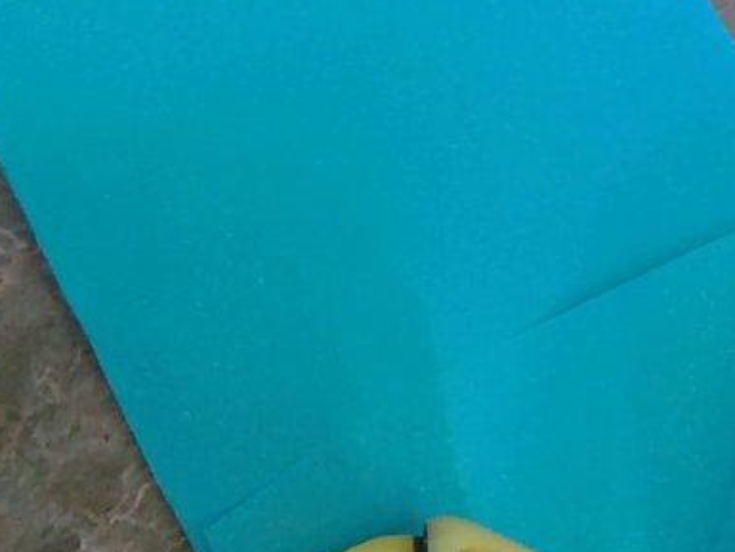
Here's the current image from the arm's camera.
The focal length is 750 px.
### Compare the depth of the paper at column 396, row 115 and the surface at column 669, row 365; which is closer to the camera?
paper at column 396, row 115

### Taking depth into account, what's the distance between the surface at column 514, row 37 and the paper at column 396, row 115? (in m)
0.023

### I'm wondering how far the surface at column 300, row 335 is from the surface at column 445, row 344. (in m)
0.020

### Camera-to-surface at column 714, row 109 range? (in m)
0.121

### Could you estimate how far the surface at column 514, row 37 is from the camera? (in m)
0.104

### camera to the surface at column 300, row 335 distance pls
(in m)
0.090

### Camera-to-surface at column 340, row 119 range? (in m)
0.093

### Tell me the distance from the camera to the surface at column 445, row 344. (in m)
0.099

